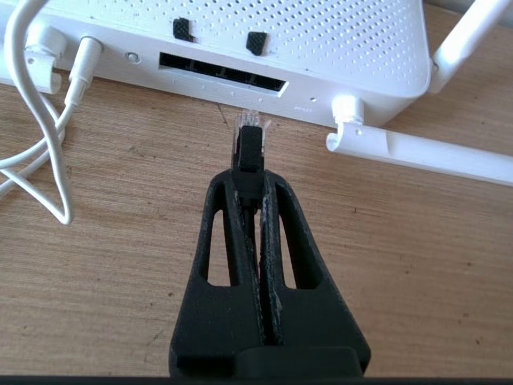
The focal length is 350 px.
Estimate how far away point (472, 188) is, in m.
0.189
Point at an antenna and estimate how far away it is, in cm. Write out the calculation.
Position in the image: (480, 19)
Endpoints: (451, 30), (474, 49)
Apparent size = sqrt((474 - 451)**2 + (49 - 30)**2) = 30 px
Physical size ~ 1.4 cm
Distance from the camera = focal length * physical size / apparent size = 350 * 1.4 / 30 = 16.3 cm
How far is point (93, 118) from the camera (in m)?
0.158
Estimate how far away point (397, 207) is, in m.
0.176
